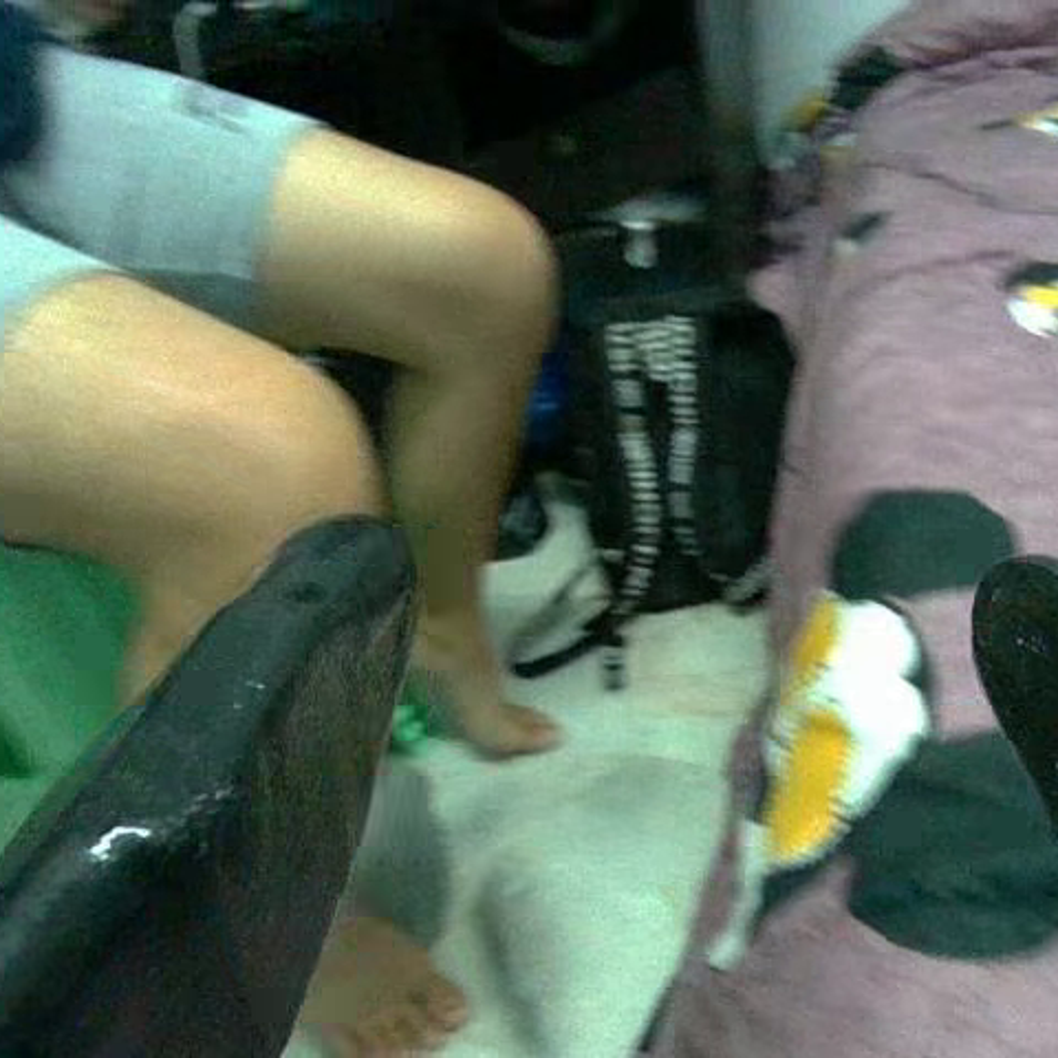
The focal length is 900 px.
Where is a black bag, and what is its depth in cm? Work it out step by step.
Pixel: (679, 369)
Endpoints: (640, 611), (702, 233)
Size in the image = sqrt((702 - 640)^2 + (611 - 233)^2) = 383 px
True size: about 44.5 cm
Depth = focal length * true size / size in the image = 900 * 44.5 / 383 = 104.6 cm
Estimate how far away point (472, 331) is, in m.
0.633
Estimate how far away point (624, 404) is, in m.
0.999
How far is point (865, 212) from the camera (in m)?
0.864
